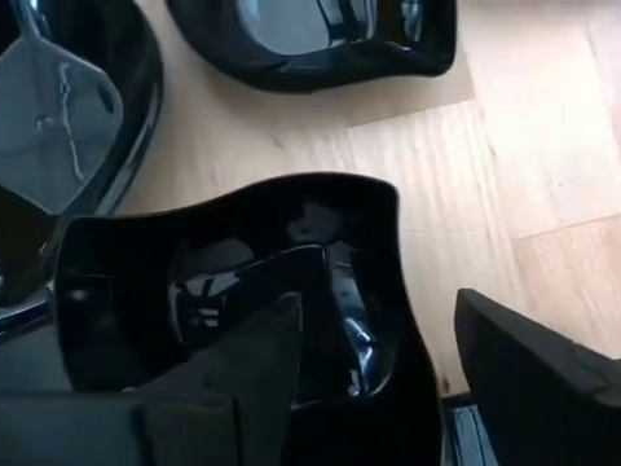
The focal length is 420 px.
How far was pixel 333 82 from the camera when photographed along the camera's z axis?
0.125m

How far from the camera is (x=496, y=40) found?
0.476ft

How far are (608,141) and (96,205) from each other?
174 mm

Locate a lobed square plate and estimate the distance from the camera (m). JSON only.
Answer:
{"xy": [230, 277], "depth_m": 0.138}

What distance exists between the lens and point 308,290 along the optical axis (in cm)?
13.6

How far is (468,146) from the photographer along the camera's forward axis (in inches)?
5.61

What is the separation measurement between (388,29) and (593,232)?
3.90 inches

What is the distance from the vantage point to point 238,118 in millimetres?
143

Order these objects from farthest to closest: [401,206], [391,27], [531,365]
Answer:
[401,206]
[391,27]
[531,365]

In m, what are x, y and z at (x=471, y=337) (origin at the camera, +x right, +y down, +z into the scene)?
(0.036, 0.023, 0.091)

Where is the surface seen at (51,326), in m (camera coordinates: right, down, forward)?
(-0.080, 0.029, 0.133)

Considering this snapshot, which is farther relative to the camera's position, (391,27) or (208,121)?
(208,121)

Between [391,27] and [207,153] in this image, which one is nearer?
[391,27]

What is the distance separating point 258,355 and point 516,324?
51mm

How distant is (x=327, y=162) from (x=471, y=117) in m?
0.053

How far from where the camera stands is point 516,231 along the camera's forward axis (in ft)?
0.461

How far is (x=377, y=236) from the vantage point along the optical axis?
0.136 m

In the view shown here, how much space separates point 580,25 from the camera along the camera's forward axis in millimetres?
146
